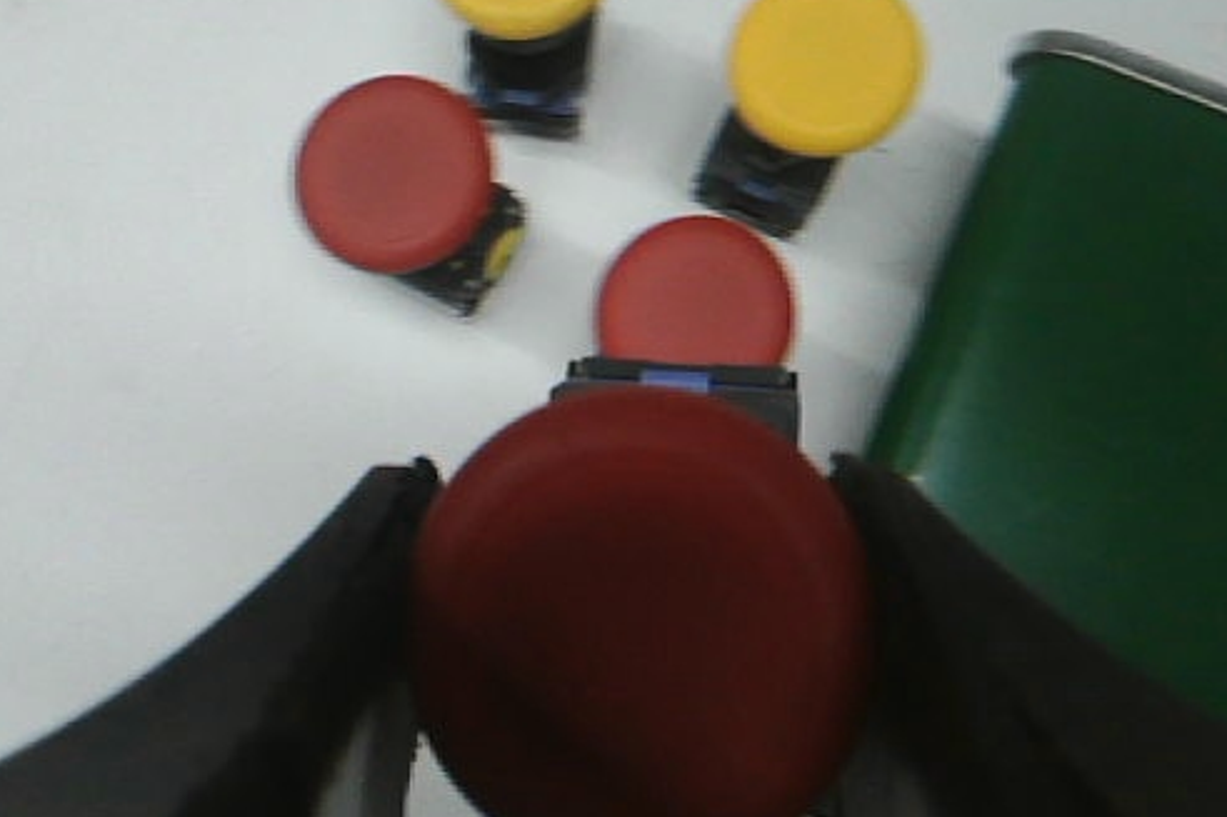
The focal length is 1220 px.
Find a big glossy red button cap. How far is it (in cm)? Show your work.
Pixel: (643, 658)
Endpoints: (413, 632), (868, 632)
Size in pixels = 868 − 413 = 455 px
Physical size ≈ 3.7 cm
Depth = focal length × physical size ÷ size in pixels = 1220 × 3.7 ÷ 455 = 9.9 cm
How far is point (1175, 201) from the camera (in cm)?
23.8
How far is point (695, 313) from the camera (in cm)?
22.6
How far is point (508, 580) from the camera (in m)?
0.10
